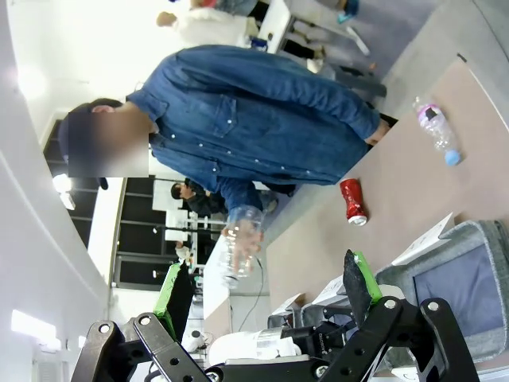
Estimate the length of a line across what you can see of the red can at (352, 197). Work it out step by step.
Physical size ~ 13.0 cm
Opposite edges: (348, 179), (359, 225)
Size in pixels = sqrt((359 - 348)**2 + (225 - 179)**2) = 47 px
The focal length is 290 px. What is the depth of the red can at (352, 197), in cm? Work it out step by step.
Depth = focal length * physical size / size in pixels = 290 * 13.0 / 47 = 80.2 cm
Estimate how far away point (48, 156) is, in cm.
440.5
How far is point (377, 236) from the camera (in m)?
0.705
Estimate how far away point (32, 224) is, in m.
1.970
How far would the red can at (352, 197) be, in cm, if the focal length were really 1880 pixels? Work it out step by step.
Depth = focal length * physical size / size in pixels = 1880 * 13.0 / 47 = 520.0 cm
